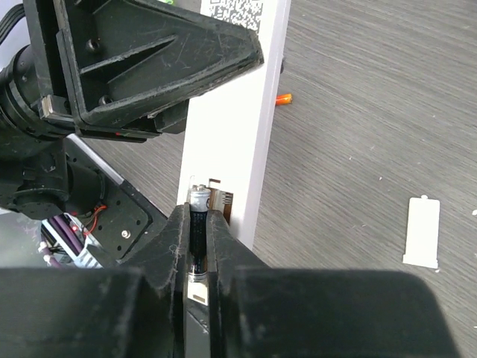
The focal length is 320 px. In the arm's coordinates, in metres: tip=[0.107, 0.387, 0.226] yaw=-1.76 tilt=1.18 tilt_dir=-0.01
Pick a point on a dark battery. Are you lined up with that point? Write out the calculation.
Dark battery: at (198, 199)
Going straight down, the gripper lands at: (279, 244)
Gap right in the picture ~ 0.005 m (measured in the arm's xy plane; from this camera angle, the point appears left of the landing spot)
Gap up in the picture ~ 0.006 m
Picture right, in the arm's axes = (cos(yaw), sin(yaw)) = (cos(-1.76), sin(-1.76)) = (-0.188, -0.982)
Picture up, in the arm's axes = (-sin(yaw), cos(yaw)) = (0.982, -0.188)
Move = gap right * picture right + gap up * picture up = 0.005 * (-0.188, -0.982) + 0.006 * (0.982, -0.188) = (0.005, -0.006) m
Goal = tip + move = (0.107, 0.387) + (0.005, -0.006) = (0.112, 0.381) m
Distance to move = sqrt(0.005**2 + (-0.006)**2) = 0.008 m
Lined up (within 0.02 m)? 0.008 < 0.02, so yes
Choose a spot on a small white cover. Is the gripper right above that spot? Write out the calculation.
Small white cover: at (424, 232)
Going straight down, the gripper lands at: (279, 244)
Gap right in the picture ~ 0.133 m
Gap up in the picture ~ 0.008 m
Picture right, in the arm's axes = (cos(yaw), sin(yaw)) = (cos(-1.76), sin(-1.76)) = (-0.188, -0.982)
Picture up, in the arm's axes = (-sin(yaw), cos(yaw)) = (0.982, -0.188)
Move = gap right * picture right + gap up * picture up = 0.133 * (-0.188, -0.982) + 0.008 * (0.982, -0.188) = (-0.017, -0.132) m
Goal = tip + move = (0.107, 0.387) + (-0.017, -0.132) = (0.090, 0.255) m
Distance to move = sqrt((-0.017)**2 + (-0.132)**2) = 0.133 m
Lined up (within 0.02 m)? 0.133 >= 0.02, so no
